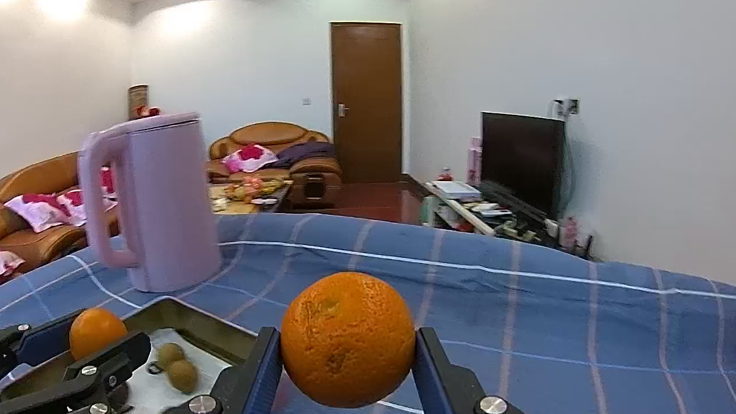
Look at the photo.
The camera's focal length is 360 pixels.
**Question:** The dark television doesn't move. Which way, right or left, does the orange seen at (347, 330) need to travel in the image to reach it?
**Answer:** right

**Question:** If you use the orange seen at (347, 330) as a reference, is the small tan-yellow round fruit seen at (183, 377) on the left or the right in the photo?
**Answer:** left

**Question:** Would the orange seen at (347, 330) be narrow enough to fit between fingers spread 3 centimetres apart? Yes or no?
**Answer:** no

**Question:** If the robot picked up the orange seen at (347, 330) and set it down at the dark television, would the object move farther from the camera or closer to the camera?
**Answer:** farther

**Question:** If the robot picked up the dark television and carried it to the small tan-yellow round fruit seen at (183, 377), would that object end up farther from the camera or closer to it than where it started?
**Answer:** closer

**Question:** Picture-wise, is the orange seen at (347, 330) up or down from the dark television?
**Answer:** down

**Question:** Considering only the image's vertical axis, to reach the small tan-yellow round fruit seen at (183, 377), which way does the dark television need to move?
**Answer:** down

